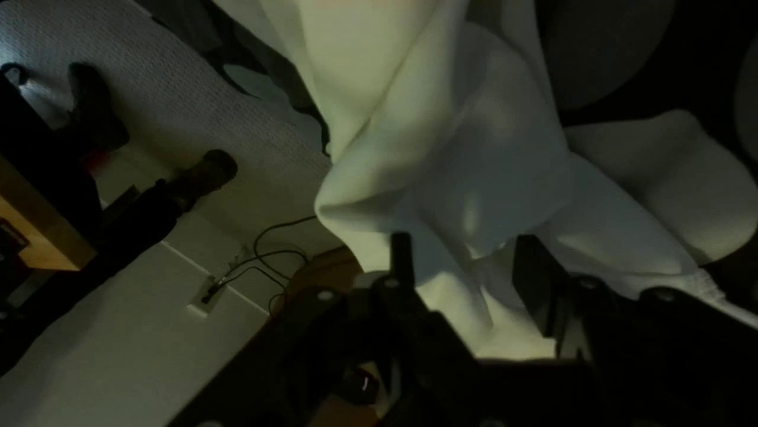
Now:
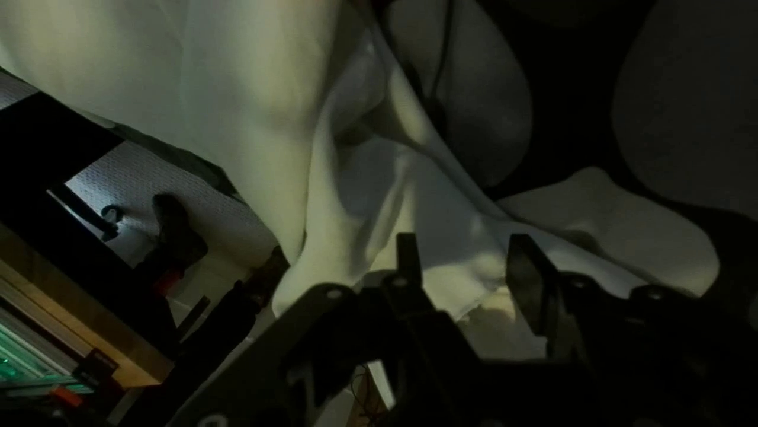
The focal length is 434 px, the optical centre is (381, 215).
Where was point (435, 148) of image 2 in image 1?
[531, 51]
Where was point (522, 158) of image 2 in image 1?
[618, 84]
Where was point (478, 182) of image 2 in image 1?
[557, 102]
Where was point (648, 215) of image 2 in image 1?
[717, 170]
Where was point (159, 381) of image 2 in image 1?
[77, 267]
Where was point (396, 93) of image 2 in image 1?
out of view
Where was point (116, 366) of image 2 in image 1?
[26, 243]
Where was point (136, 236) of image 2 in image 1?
[43, 106]
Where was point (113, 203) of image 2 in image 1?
[17, 61]
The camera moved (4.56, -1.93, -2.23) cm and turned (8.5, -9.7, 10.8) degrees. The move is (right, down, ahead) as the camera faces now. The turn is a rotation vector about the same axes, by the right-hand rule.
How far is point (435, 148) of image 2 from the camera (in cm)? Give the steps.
Match in image 1: (531, 51)
Lens distortion: small
Corrected for the turn = (531, 51) rotated by (-8.5, 9.7, -10.8) degrees = (580, 80)
Shift in x = 580 - 435 = 145 px
Pixels from centre = 580 - 381 = 199 px
Depth = (focal length · move right - pixels from centre · move ahead) / shift = (434 · 4.56 - 199 · (-2.23)) / 145 = (1979.04 - (-443.77)) / 145 = 2422.81 / 145 = 16.7 cm
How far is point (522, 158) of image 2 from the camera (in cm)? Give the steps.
Match in image 1: (618, 84)
Lens distortion: small
Corrected for the turn = (618, 84) rotated by (-8.5, 9.7, -10.8) degrees = (684, 90)
Shift in x = 684 - 522 = 162 px
Pixels from centre = 684 - 381 = 303 px
Depth = (focal length · move right - pixels from centre · move ahead) / shift = (434 · 4.56 - 303 · (-2.23)) / 162 = (1979.04 - (-675.69)) / 162 = 2654.73 / 162 = 16.4 cm
